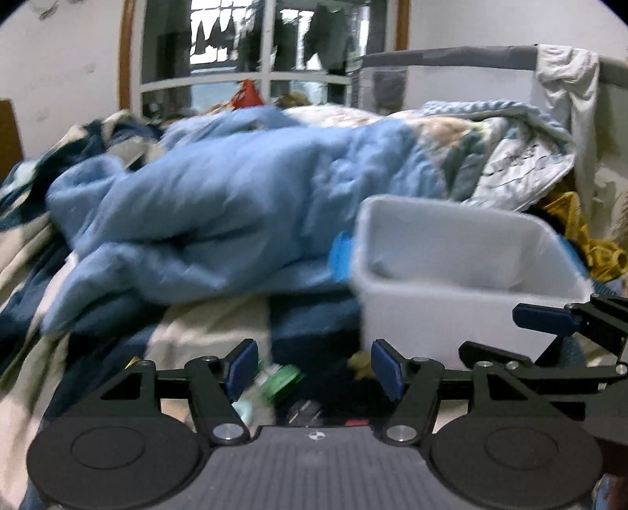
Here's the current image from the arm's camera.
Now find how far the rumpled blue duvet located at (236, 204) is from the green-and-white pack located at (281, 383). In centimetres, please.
19.5 centimetres
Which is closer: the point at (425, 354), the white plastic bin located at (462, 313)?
The white plastic bin located at (462, 313)
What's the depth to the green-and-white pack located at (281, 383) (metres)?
0.277 metres
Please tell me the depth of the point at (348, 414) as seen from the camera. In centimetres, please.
27.4 centimetres
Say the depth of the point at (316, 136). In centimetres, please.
37.2 centimetres
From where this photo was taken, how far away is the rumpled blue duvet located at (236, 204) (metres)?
0.307 metres
